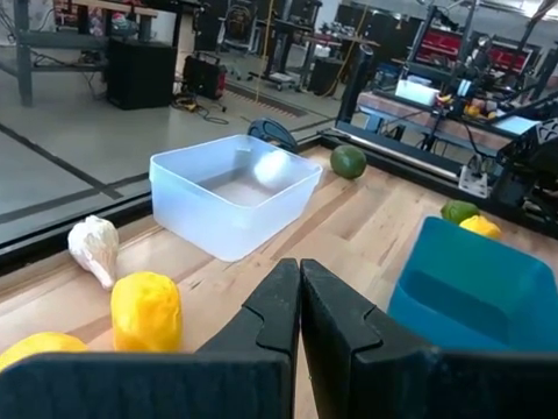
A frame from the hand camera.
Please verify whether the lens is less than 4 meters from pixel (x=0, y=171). yes
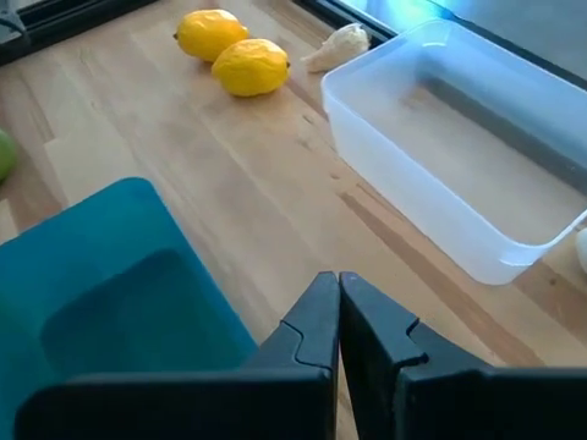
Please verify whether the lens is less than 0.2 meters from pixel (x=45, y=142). no
